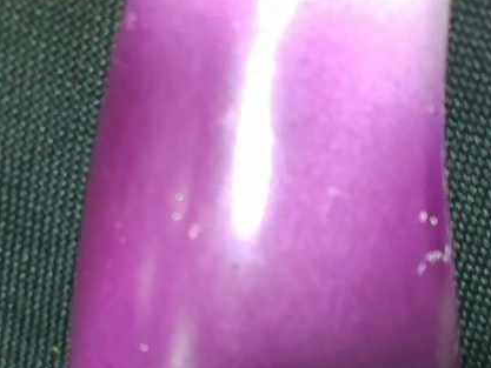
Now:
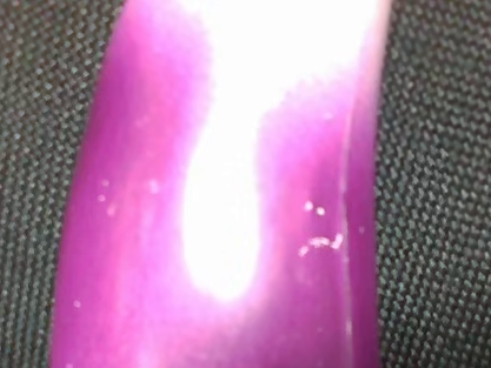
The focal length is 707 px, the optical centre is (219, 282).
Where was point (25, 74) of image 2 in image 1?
[48, 74]
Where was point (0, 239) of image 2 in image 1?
[28, 221]
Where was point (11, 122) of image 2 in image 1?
[36, 117]
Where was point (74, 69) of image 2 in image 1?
[91, 69]
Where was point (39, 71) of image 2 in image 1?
[60, 71]
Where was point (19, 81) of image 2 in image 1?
[43, 80]
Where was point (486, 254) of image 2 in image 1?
[461, 224]
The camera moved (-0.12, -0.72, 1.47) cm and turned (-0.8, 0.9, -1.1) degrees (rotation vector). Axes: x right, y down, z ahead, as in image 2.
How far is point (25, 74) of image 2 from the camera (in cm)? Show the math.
In image 1: (48, 74)
Lens distortion: small
Without the rotation = (48, 74) rotated by (0.8, -0.9, 1.1) degrees = (40, 59)
Disparity in x = 40 - 25 = 15 px
Pixels from centre = 40 - 219 = -179 px
Depth = (focal length * move right - pixels from centre * move ahead) / disparity = (707 * (-0.12) - (-179) * 1.47) / 15 = (-84.84 - (-263.13)) / 15 = 178.29 / 15 = 11.9 cm
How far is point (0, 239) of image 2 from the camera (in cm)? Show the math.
In image 1: (28, 221)
Lens distortion: small
Without the rotation = (28, 221) rotated by (0.8, -0.9, 1.1) degrees = (17, 207)
Disparity in y = 207 - 239 = -32 px
Pixels from centre = 207 - 282 = -75 px
Depth = (focal length * move down - pixels from centre * move ahead) / disparity = (707 * (-0.72) - (-75) * 1.47) / (-32) = (-509.04 - (-110.25)) / (-32) = -398.79 / (-32) = 12.5 cm
